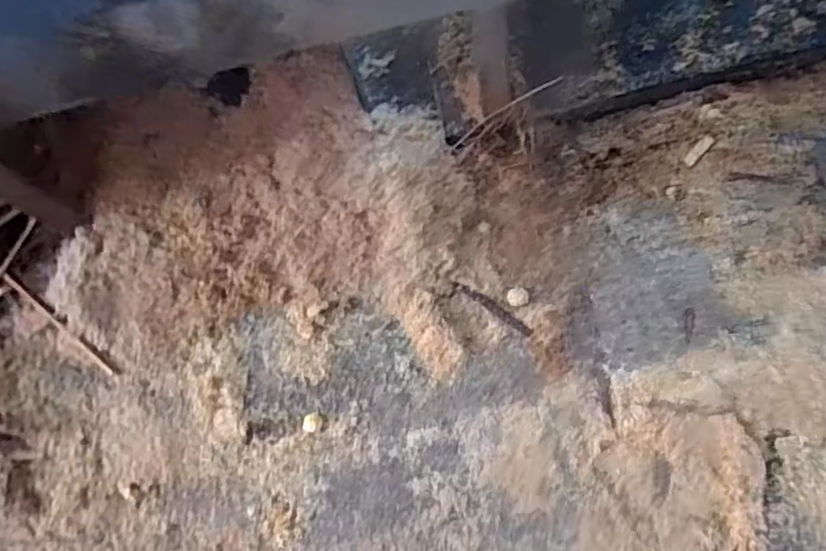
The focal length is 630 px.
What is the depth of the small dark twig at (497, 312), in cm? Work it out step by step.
Edge pixels: (454, 282), (531, 334)
Actual size: about 20.6 cm
Size in pixels = sqrt((531 - 454)^2 + (334 - 282)^2) = 93 px
Depth = focal length * actual size / size in pixels = 630 * 20.6 / 93 = 139.5 cm
